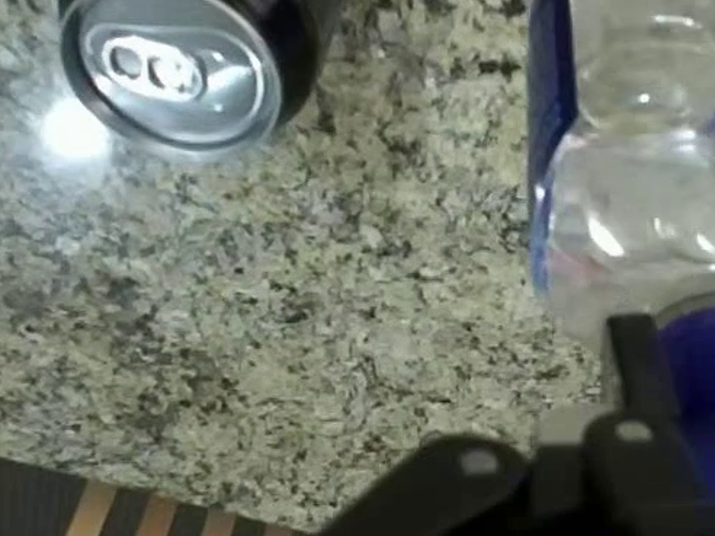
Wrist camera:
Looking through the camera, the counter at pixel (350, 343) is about 528 millimeters away.
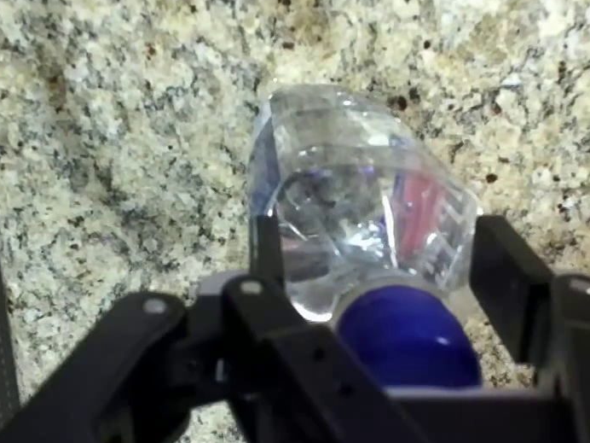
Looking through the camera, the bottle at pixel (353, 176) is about 171 millimeters away.
